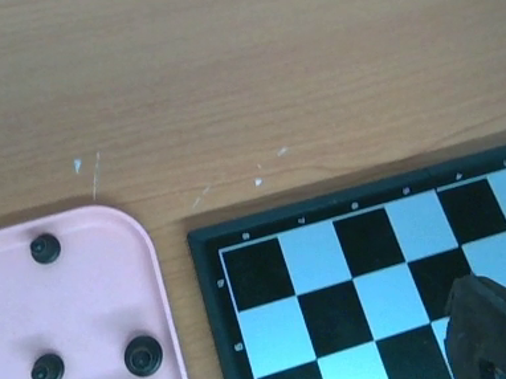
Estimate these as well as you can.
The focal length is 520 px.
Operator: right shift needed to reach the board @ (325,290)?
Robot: Yes.
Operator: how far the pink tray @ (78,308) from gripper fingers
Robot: 7.9 in.
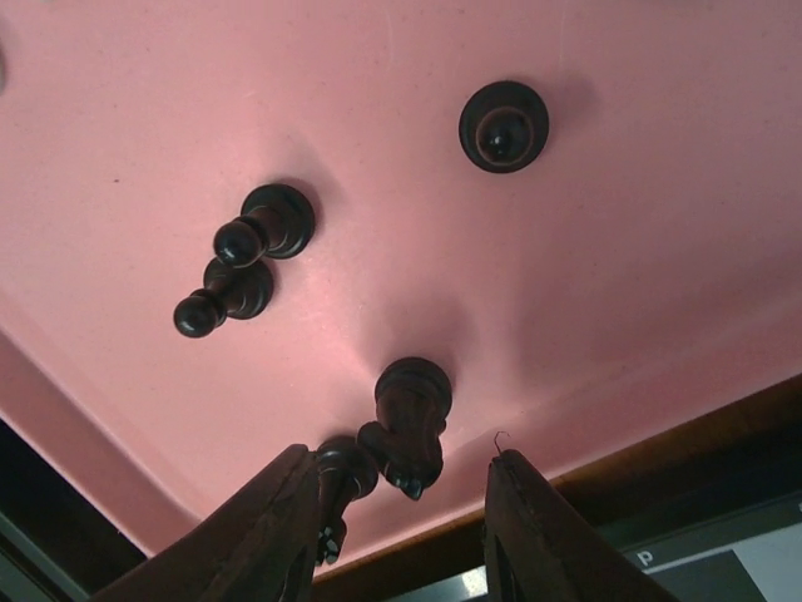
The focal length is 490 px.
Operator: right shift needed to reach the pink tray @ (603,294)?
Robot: Yes.
